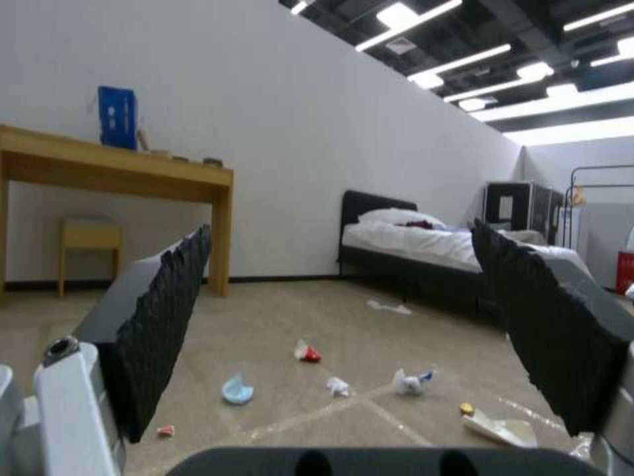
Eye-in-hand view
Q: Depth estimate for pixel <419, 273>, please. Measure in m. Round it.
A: 3.0
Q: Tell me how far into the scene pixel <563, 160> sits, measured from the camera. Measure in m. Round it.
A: 6.0
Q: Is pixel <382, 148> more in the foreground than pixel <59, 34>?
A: no
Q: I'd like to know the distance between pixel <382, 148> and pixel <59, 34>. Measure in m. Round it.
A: 3.3
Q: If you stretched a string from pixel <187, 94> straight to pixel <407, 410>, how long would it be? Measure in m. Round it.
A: 2.5
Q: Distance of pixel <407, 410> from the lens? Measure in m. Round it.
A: 1.3
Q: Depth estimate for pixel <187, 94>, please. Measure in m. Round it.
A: 2.7
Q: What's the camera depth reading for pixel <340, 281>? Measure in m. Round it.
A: 3.8
